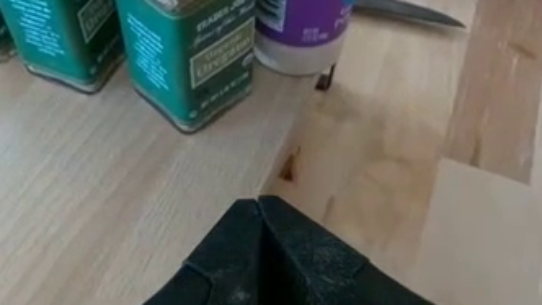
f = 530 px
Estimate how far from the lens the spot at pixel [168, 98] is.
The camera is 0.216 m from the spot at pixel [168, 98].
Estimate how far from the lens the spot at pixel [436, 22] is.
The camera is 0.345 m from the spot at pixel [436, 22].
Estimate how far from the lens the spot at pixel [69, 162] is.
The camera is 0.222 m from the spot at pixel [69, 162].
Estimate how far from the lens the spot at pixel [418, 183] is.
The camera is 0.281 m from the spot at pixel [418, 183].
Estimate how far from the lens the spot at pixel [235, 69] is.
The camera is 0.216 m from the spot at pixel [235, 69].
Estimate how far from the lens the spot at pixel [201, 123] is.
The camera is 0.231 m from the spot at pixel [201, 123].
